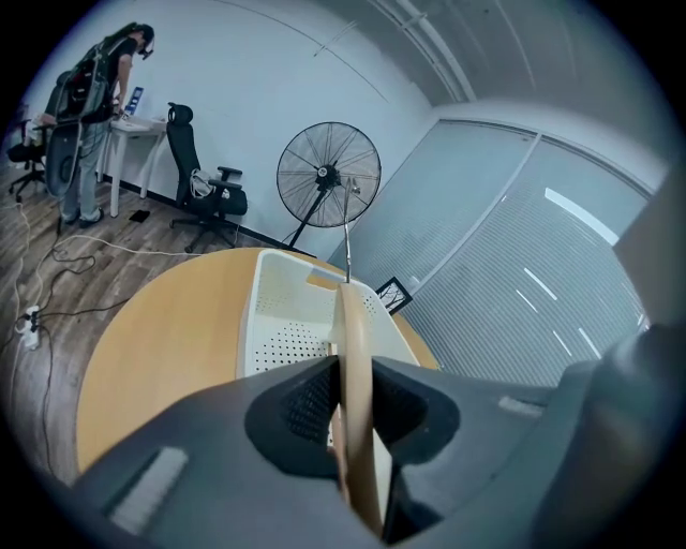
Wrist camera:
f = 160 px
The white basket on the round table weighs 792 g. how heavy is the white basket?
792 g
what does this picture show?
A gripper's fingers hold a wooden-looking piece over a white perforated basket on a round table, with a fan and a person in the background.
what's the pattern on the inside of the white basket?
Rows of small round holes
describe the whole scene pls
A fisheye view from a gripper looks over a round wood-toned table with a white basket on it. Behind it are a large standing fan, a black office chair and frosted or striped glass panels. At the far left, someone wearing gear on their back leans over a small white table, and cables run across the wood-look floor.
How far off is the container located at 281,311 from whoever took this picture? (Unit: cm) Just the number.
30.0
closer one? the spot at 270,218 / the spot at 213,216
spot at 213,216
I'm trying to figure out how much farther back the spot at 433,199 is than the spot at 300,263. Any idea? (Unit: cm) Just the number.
83.5
